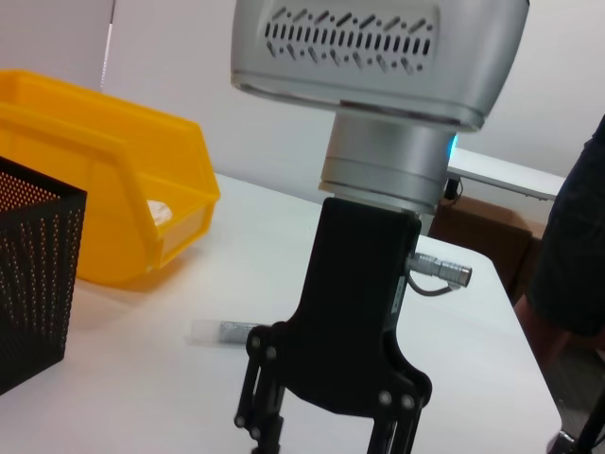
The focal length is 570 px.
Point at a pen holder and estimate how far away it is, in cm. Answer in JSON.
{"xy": [41, 207], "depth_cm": 28.5}
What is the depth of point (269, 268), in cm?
56.0
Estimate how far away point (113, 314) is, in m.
0.412
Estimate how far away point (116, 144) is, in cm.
39.3
